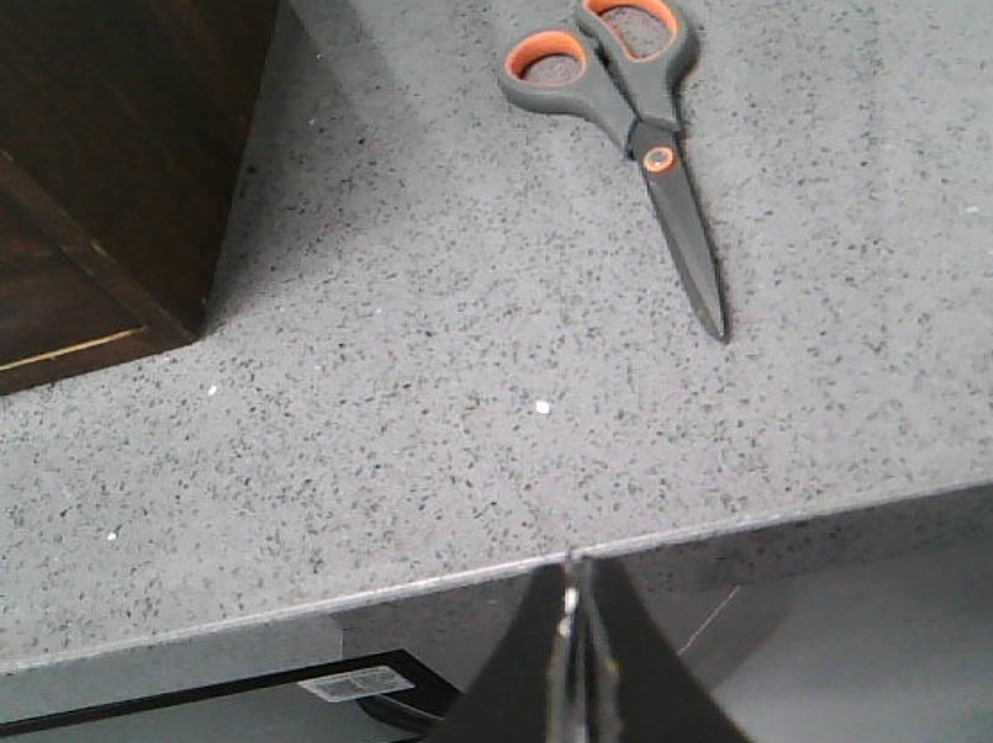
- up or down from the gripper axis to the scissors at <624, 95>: up
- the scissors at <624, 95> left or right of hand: right
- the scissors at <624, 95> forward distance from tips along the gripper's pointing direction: 262mm
